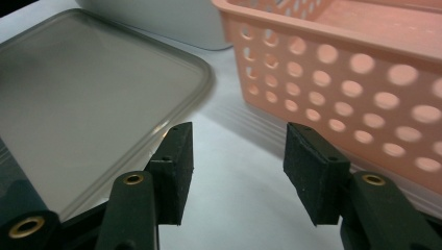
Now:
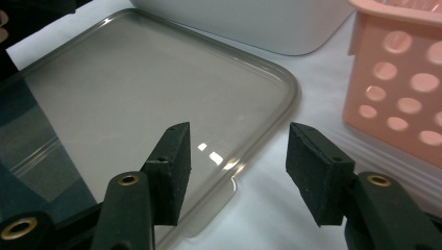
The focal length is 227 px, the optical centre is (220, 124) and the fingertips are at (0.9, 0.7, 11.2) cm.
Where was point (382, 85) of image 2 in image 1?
[252, 66]
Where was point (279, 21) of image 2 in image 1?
[196, 20]
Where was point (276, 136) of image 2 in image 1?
[191, 115]
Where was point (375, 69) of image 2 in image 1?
[244, 53]
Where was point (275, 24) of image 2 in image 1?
[193, 22]
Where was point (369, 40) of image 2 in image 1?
[233, 30]
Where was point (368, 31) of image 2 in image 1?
[231, 24]
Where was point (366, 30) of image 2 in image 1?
[230, 24]
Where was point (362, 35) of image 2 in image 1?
[229, 28]
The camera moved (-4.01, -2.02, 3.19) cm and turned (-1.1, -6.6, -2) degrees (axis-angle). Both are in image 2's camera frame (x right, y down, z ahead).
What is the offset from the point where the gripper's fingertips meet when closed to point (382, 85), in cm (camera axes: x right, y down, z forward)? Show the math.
Match in image 1: (252, 66)
Lens distortion: small
With the camera's turn undone = (252, 66) rotated by (1.1, 6.6, 2) degrees = (282, 62)
Shift in x = 282 - 382 = -100 px
Pixels from centre = 282 - 220 = 62 px
Depth = (focal length · move right - pixels from centre · move ahead) / shift = (227 · (-4.01) - 62 · 3.19) / (-100) = (-910.27 - 197.78) / (-100) = -1108.05 / (-100) = 11.1 cm
Right of the camera = (x - centre x) · depth / focal length = (382 - 220) · 11.1 / 227 = 7.9 cm
Down from the camera = (y - centre y) · depth / focal length = (85 - 124) · 11.1 / 227 = -1.9 cm
Offset = (right, down, depth) - fingertips = (7.9, -1.9, 11.1) - (0.9, 0.7, 11.2) = (7.0, -2.6, -0.1) cm
Between the fingers? no
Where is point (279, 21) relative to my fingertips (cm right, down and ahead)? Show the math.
Match in image 1: (196, 20)
Lens distortion: small
With the camera's turn undone = (196, 20) rotated by (1.1, 6.6, 2) degrees = (226, 15)
Shift in x = 226 - 279 = -53 px
Pixels from centre = 226 - 220 = 6 px
Depth = (focal length · move right - pixels from centre · move ahead) / shift = (227 · (-4.01) - 6 · 3.19) / (-53) = (-910.27 - 19.14) / (-53) = -929.41 / (-53) = 17.5 cm
Right of the camera = (x - centre x) · depth / focal length = (279 - 220) · 17.5 / 227 = 4.5 cm
Down from the camera = (y - centre y) · depth / focal length = (21 - 124) · 17.5 / 227 = -7.9 cm
Offset = (right, down, depth) - fingertips = (4.5, -7.9, 17.5) - (0.9, 0.7, 11.2) = (3.6, -8.6, 6.3) cm
Between the fingers? no
